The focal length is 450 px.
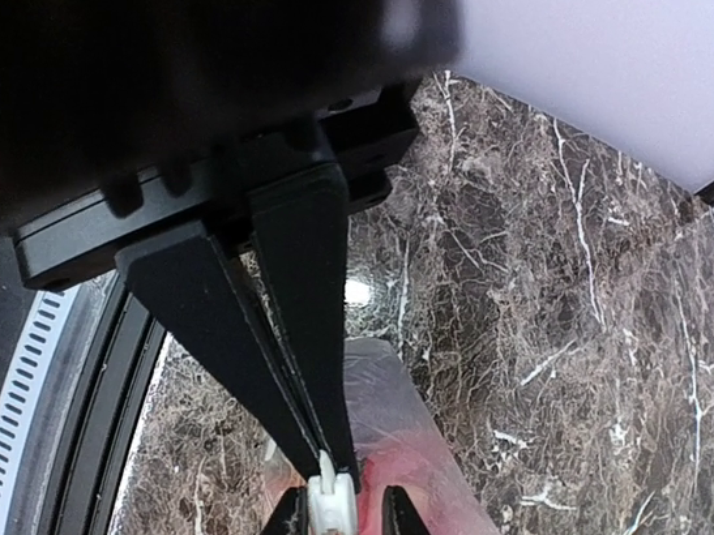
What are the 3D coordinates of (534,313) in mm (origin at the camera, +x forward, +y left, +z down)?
(428, -180, 46)

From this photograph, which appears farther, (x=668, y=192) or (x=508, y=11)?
(x=668, y=192)

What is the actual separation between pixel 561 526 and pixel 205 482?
1.091 feet

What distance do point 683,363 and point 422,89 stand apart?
18.75 inches

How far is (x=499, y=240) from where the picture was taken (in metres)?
0.449

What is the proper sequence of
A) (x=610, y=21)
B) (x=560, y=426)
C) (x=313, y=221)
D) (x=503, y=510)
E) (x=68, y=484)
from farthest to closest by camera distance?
(x=610, y=21)
(x=560, y=426)
(x=503, y=510)
(x=68, y=484)
(x=313, y=221)

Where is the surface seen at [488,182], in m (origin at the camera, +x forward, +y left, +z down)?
(0.475, -0.146, -0.095)

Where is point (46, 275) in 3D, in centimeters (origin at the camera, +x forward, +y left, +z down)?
(7.3, 6.1, 0.1)

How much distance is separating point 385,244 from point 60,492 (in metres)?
0.363

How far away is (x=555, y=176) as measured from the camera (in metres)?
0.506

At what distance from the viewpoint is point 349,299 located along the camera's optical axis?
1.310 feet

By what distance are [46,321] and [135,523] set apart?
18.4 centimetres

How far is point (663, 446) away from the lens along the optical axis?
0.409 meters

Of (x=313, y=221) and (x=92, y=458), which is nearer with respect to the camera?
(x=313, y=221)

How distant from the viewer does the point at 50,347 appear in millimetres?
309

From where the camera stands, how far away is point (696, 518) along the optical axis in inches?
15.18

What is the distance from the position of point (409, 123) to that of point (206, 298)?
0.211 feet

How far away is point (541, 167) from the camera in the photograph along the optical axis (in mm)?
505

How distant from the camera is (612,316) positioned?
45.2 cm

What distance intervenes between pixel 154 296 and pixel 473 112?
0.508 metres

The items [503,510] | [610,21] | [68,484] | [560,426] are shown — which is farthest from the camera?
[610,21]

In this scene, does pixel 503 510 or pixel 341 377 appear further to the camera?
pixel 503 510

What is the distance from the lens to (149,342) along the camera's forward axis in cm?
33.7
